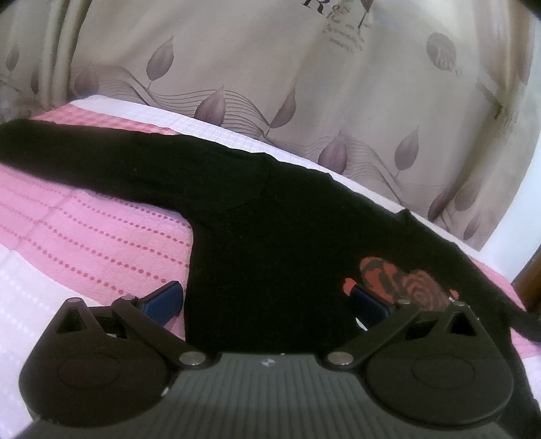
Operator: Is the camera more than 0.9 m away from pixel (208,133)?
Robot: Nope
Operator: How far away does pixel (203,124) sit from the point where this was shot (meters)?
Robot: 0.415 m
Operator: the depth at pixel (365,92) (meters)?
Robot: 0.376 m
